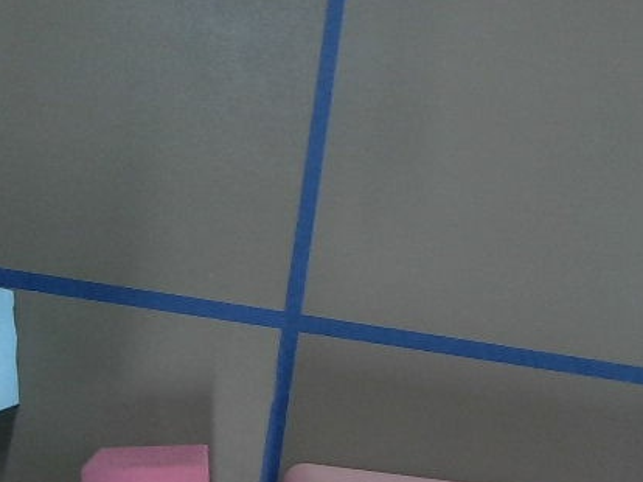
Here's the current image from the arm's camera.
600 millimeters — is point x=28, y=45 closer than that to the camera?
yes
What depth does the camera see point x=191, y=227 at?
407 millimeters
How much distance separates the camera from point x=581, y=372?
439 millimeters
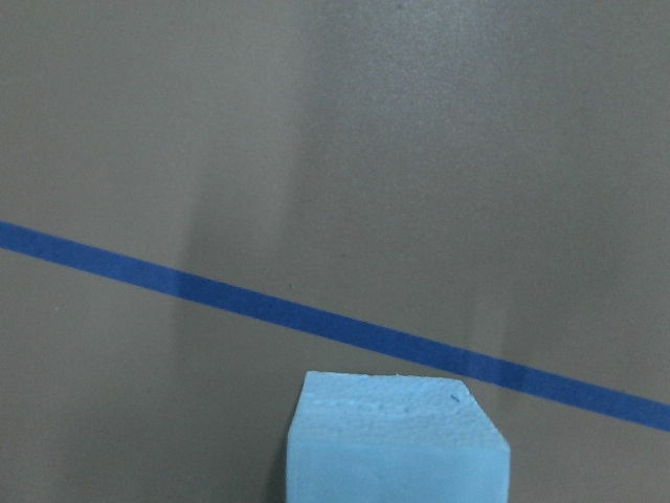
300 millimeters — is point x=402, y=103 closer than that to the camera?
yes
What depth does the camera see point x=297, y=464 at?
128 millimeters
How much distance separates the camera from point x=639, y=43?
173 millimeters
